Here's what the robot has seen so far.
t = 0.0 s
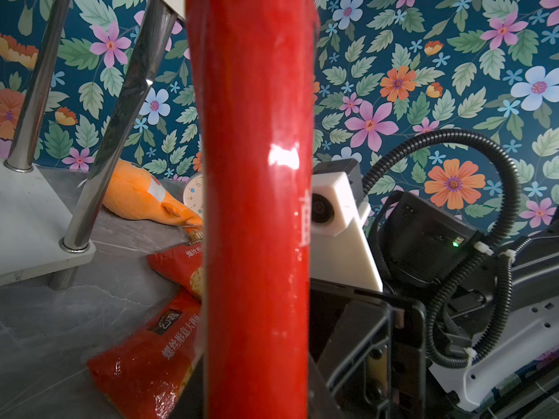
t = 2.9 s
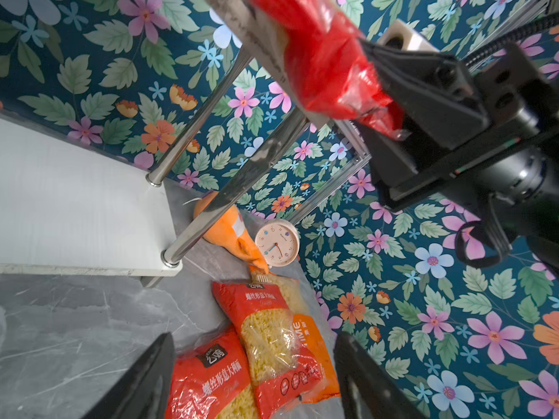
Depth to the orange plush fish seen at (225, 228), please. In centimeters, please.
48.5cm

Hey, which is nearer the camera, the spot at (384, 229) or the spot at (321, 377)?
the spot at (321, 377)

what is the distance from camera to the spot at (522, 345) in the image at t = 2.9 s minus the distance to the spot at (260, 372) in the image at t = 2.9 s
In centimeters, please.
20.9cm

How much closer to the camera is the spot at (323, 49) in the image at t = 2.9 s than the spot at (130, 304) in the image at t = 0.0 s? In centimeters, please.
20.9cm

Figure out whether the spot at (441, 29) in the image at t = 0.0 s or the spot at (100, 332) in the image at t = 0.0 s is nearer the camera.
the spot at (100, 332) in the image at t = 0.0 s

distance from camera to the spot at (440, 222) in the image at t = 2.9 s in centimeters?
70.3cm

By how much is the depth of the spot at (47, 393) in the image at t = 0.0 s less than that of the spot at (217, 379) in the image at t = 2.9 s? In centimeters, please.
9.7cm

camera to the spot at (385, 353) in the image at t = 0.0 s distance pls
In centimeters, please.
12.9cm

